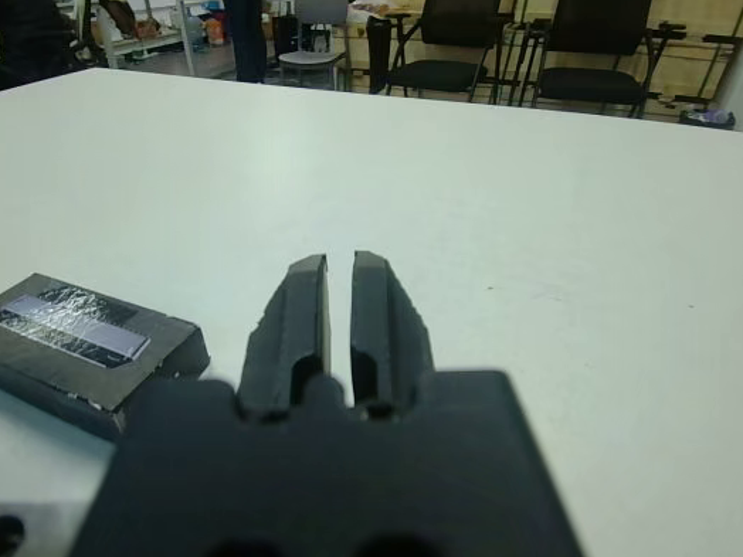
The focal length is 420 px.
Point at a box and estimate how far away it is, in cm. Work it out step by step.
Pixel: (65, 347)
Opposite edges: (52, 414), (91, 292)
Size in pixels = √((91 − 52)² + (414 − 292)²) = 128 px
True size ≈ 6.3 cm
Distance = focal length × true size ÷ size in pixels = 420 × 6.3 ÷ 128 = 20.7 cm
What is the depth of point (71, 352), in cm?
19.0
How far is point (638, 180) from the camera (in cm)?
37.3
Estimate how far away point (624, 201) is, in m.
0.343
